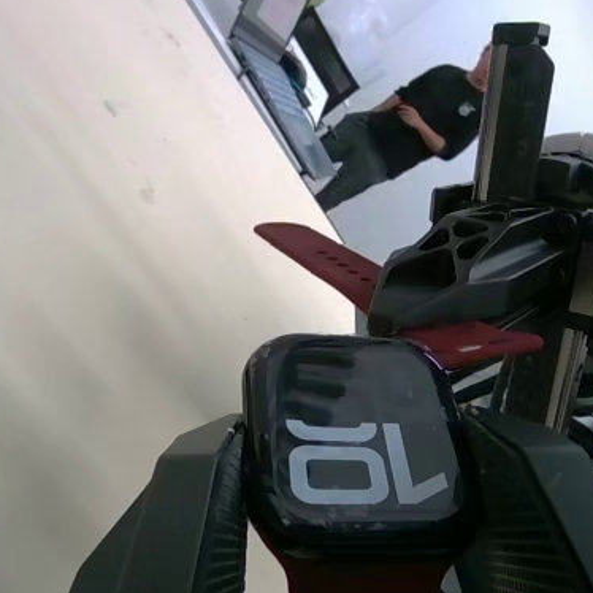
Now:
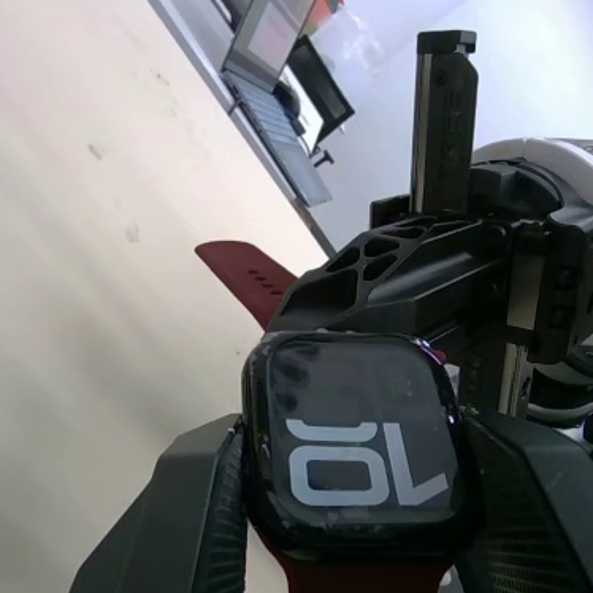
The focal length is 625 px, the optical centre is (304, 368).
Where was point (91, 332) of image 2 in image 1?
[110, 288]
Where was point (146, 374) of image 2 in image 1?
[164, 334]
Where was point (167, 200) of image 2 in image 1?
[181, 161]
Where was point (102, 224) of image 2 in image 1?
[119, 180]
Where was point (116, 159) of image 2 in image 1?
[132, 116]
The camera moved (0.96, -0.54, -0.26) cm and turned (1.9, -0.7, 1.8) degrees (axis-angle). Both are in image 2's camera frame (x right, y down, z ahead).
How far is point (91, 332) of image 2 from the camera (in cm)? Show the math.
Same point in image 1: (110, 288)
Lens distortion: small
With the camera's turn undone = (110, 288) rotated by (-1.9, 0.7, -1.8) degrees = (117, 315)
Shift in x = 117 - 91 = 26 px
Pixels from centre = 117 - 304 = -187 px
Depth = (focal length × move right - pixels from centre × move ahead) / shift = (625 × 0.96 - (-187) × (-0.26)) / 26 = (600 - 48.62) / 26 = 551.38 / 26 = 21.2 cm
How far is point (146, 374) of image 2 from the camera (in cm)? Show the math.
Same point in image 1: (164, 334)
Lens distortion: small
With the camera's turn undone = (164, 334) rotated by (-1.9, 0.7, -1.8) degrees = (171, 359)
Shift in x = 171 - 146 = 25 px
Pixels from centre = 171 - 304 = -133 px
Depth = (focal length × move right - pixels from centre × move ahead) / shift = (625 × 0.96 - (-133) × (-0.26)) / 25 = (600 - 34.58) / 25 = 565.42 / 25 = 22.6 cm
